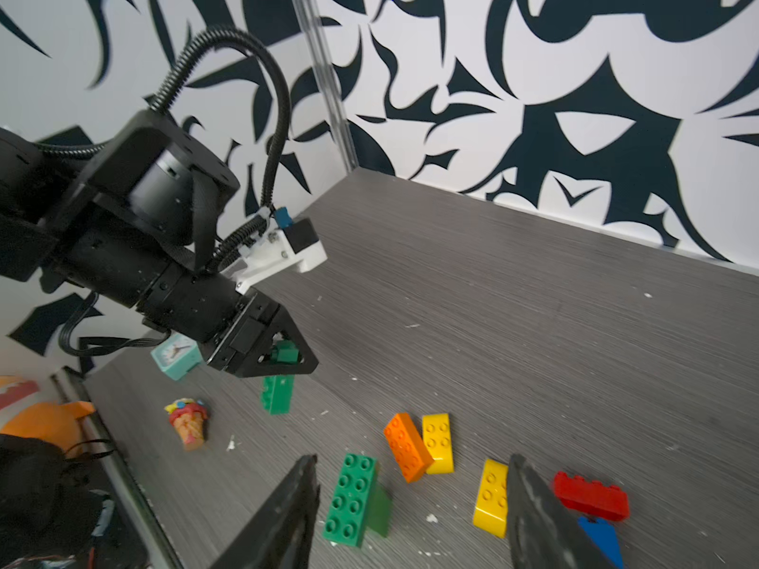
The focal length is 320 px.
Shift the hand to face the green lego brick at pixel (345, 520): how much over and up or down?
Answer: 6.1 cm left and 19.9 cm down
the depth at the green lego brick at pixel (345, 520)?
Answer: 27.2 cm
